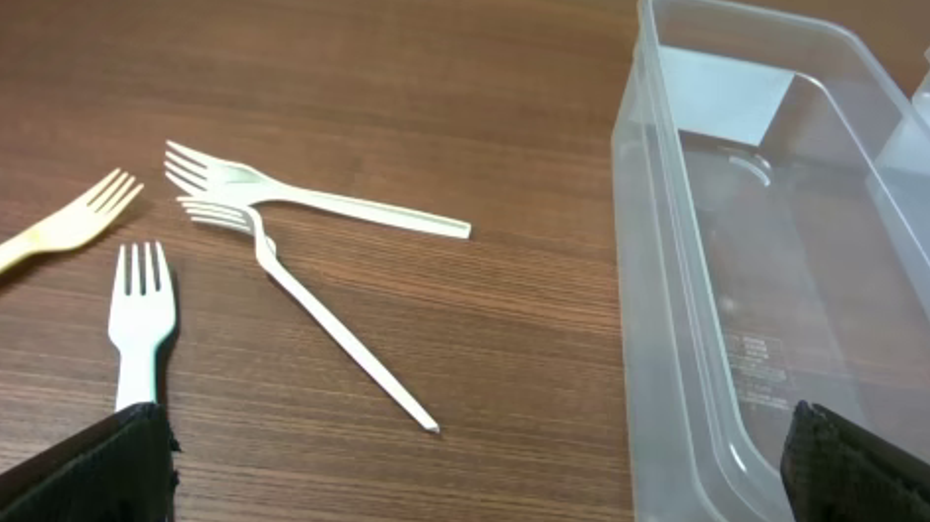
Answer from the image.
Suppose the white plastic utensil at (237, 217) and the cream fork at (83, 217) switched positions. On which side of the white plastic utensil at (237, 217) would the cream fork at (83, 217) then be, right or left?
right
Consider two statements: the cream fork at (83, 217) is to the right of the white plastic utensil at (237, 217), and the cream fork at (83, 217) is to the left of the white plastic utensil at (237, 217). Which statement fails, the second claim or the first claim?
the first claim
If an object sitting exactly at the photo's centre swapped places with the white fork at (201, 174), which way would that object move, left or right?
left
